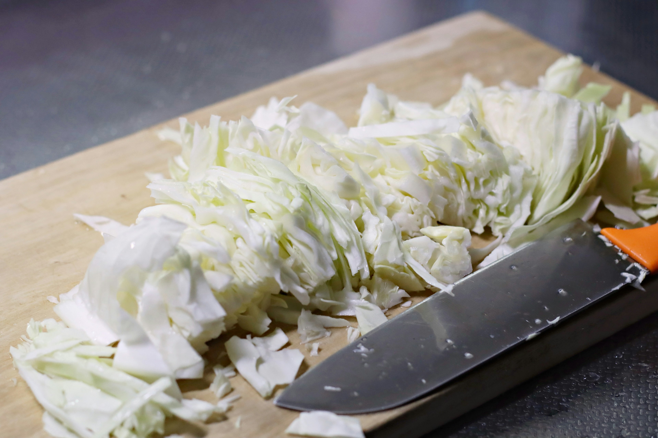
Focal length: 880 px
Input: distance camera the knife blade located at (466,325)
Measure in cm. Just the number.
Output: 35.0
Input: the depth at the chopped cabbage located at (264,360)? Measure in cm. Just the number.
Output: 34.0
Input: what's the real distance the chopped cabbage located at (264,360) to the knife blade located at (466,325)
Measure in cm. Just the number.
Output: 8.1
Input: Estimate the distance from the camera to the surface at (328,122). Measure in cm. Just the number.
Output: 41.7
Input: how far is it the surface at (529,200) to the surface at (328,122)
Measure in cm. Just the number.
Output: 9.9
